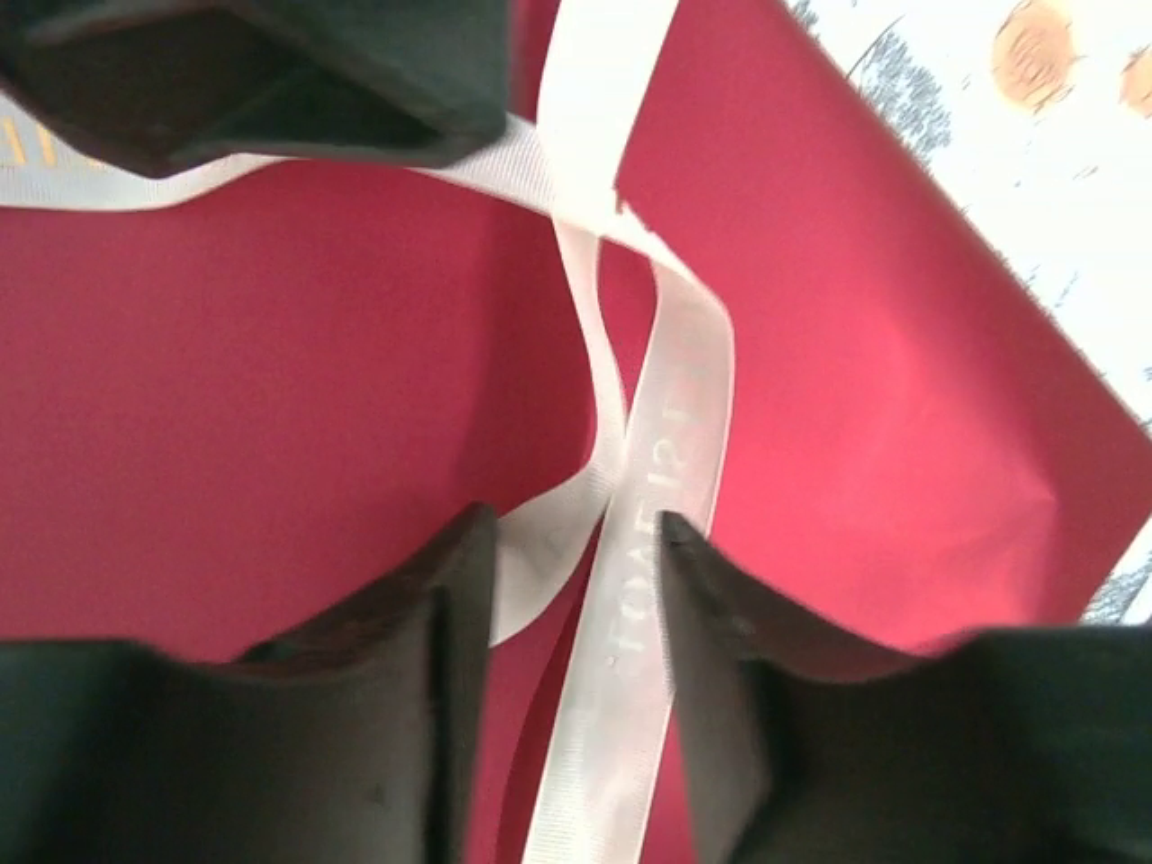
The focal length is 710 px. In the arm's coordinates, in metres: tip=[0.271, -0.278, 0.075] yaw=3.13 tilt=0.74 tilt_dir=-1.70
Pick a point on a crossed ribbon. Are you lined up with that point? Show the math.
Crossed ribbon: at (634, 594)
Going straight down, the gripper lands at: (567, 500)
Gap right in the picture ≈ 0.015 m
Gap up in the picture ≈ -0.024 m
Picture right, in the arm's axes = (cos(yaw), sin(yaw)) = (cos(3.13), sin(3.13)) = (-1.000, 0.012)
Picture up, in the arm's axes = (-sin(yaw), cos(yaw)) = (-0.012, -1.000)
Move = gap right × picture right + gap up × picture up = 0.015 × (-1.000, 0.012) + (-0.024) × (-0.012, -1.000) = (-0.015, 0.024) m
Goal = tip + move = (0.271, -0.278) + (-0.015, 0.024) = (0.256, -0.254) m
Length of the move = √((-0.015)² + 0.024²) = 0.028 m
Lined up (within 0.02 m)? 0.028 ≥ 0.02, so no
